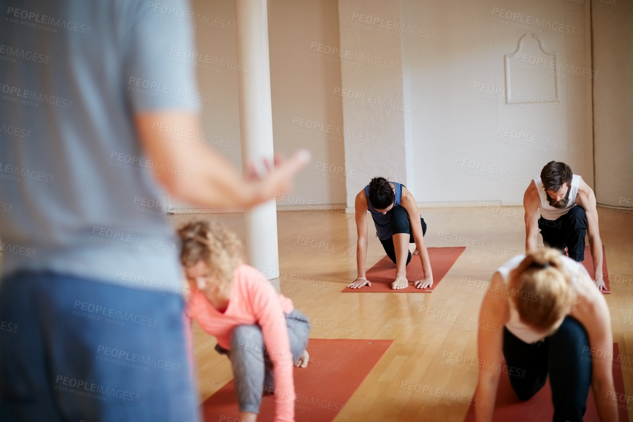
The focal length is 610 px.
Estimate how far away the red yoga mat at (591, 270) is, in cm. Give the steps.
Edges: (602, 246), (609, 294)
True size ≈ 36.3 cm
Size in the image = √((609 - 602)² + (294 - 246)²) = 49 px
Distance from the camera = focal length · true size / size in the image = 610 · 36.3 / 49 = 451.9 cm
